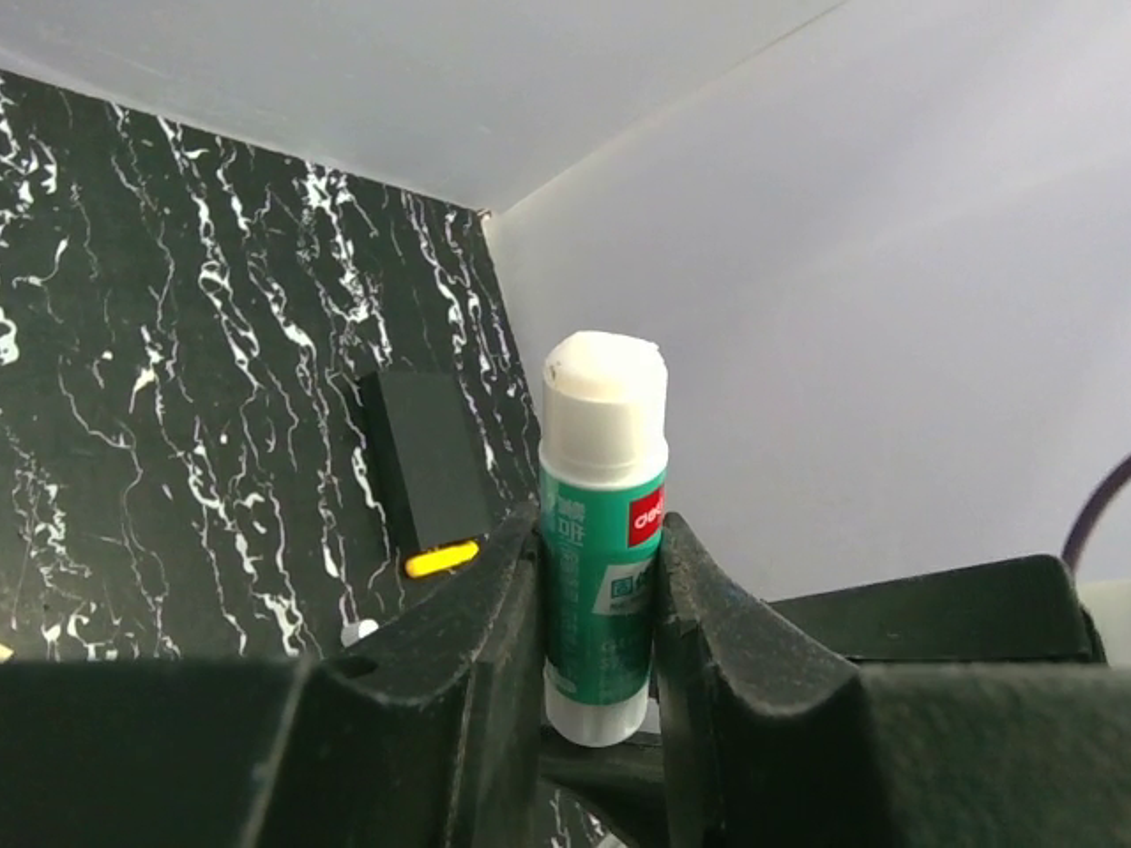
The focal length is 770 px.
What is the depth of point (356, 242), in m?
0.728
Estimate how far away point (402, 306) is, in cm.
75.5
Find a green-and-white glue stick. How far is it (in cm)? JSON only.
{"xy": [605, 424], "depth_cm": 10.4}
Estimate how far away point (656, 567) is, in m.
0.124
